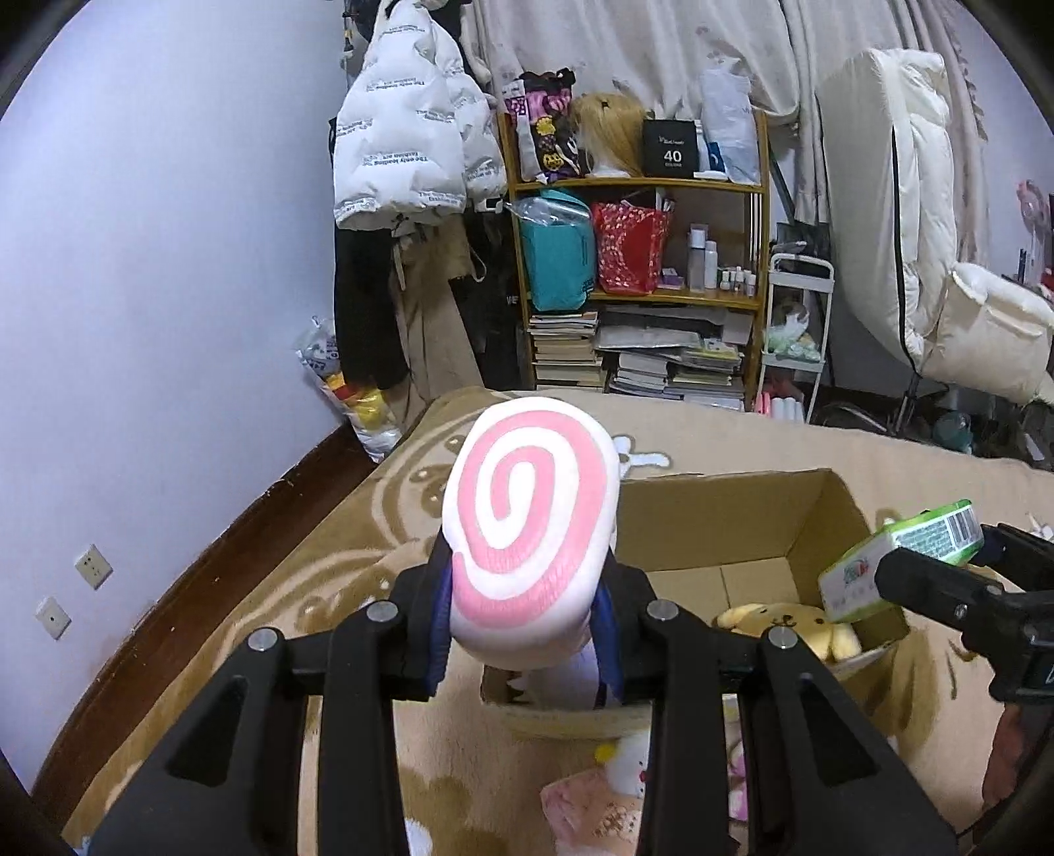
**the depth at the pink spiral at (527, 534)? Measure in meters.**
The depth is 0.099 m.

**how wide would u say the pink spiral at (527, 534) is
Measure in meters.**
I'd put it at 0.046 m.

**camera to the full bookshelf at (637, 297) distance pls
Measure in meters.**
Estimated at 1.028 m.

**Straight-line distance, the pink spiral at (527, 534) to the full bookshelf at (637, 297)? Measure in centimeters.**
That's roughly 105.2 cm.

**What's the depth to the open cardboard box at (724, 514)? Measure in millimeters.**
Depth: 267 mm.

